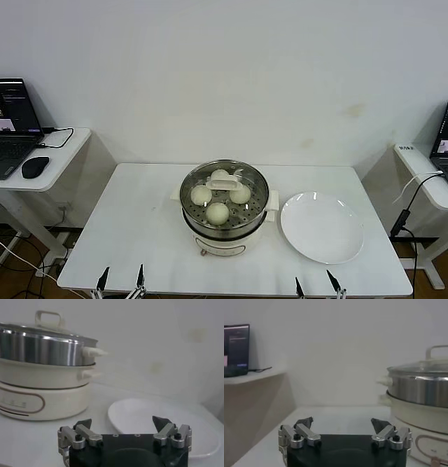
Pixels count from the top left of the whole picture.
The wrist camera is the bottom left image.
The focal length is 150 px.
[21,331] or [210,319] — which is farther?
[210,319]

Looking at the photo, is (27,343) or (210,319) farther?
(210,319)

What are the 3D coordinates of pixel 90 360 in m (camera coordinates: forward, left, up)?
(0.442, 0.062, 0.066)

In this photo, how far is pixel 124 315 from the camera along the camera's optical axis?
759 millimetres

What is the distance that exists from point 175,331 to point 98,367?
420 mm

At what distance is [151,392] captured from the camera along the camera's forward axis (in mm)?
781

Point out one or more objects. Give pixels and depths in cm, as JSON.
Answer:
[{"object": "bare white plate", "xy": [139, 416], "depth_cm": 49.9}]

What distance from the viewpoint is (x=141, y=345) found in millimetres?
754

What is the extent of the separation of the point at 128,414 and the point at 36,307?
0.772 meters

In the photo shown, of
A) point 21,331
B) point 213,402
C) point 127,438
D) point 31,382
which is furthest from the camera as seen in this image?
point 213,402

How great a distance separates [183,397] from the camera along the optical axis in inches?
29.84

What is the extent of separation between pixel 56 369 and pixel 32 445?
0.173 meters

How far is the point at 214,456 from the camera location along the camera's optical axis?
349 millimetres

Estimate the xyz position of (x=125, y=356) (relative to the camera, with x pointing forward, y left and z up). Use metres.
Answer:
(0.776, -0.071, 0.137)

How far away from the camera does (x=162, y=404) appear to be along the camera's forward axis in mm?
588

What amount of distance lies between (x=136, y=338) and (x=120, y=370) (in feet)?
0.592

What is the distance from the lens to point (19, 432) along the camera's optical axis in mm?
342

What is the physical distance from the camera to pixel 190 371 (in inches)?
28.83
